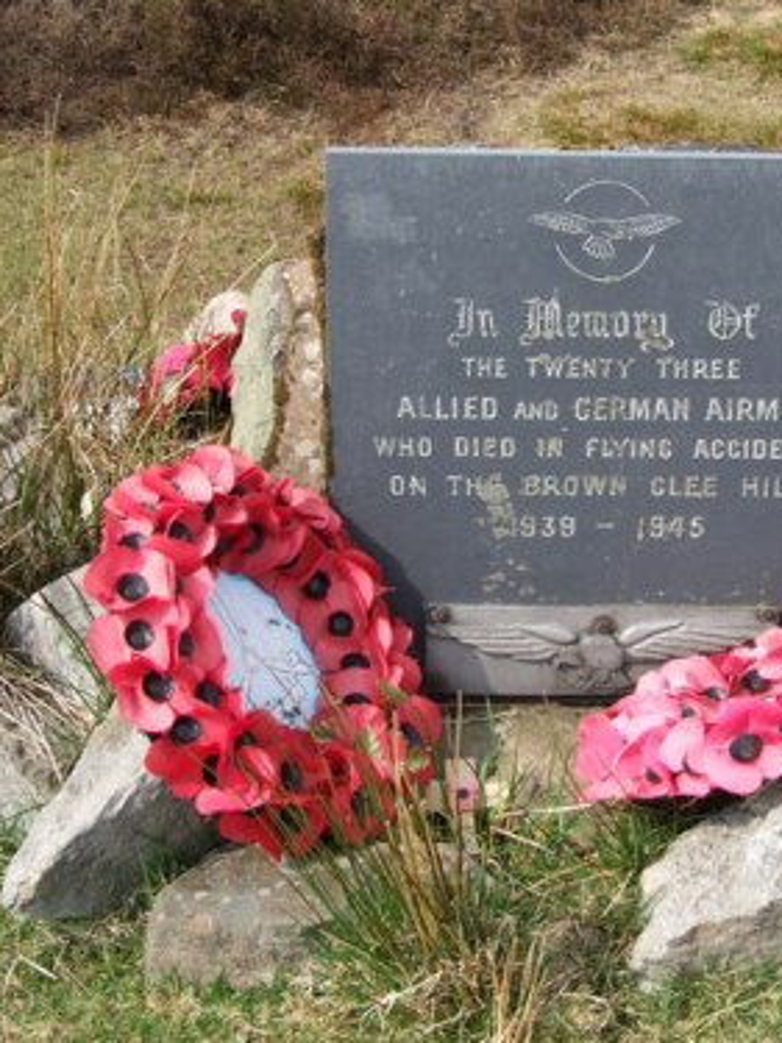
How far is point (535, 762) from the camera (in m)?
4.143
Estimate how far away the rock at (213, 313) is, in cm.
543.8
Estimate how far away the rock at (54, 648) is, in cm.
424.6
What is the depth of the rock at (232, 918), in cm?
355.9
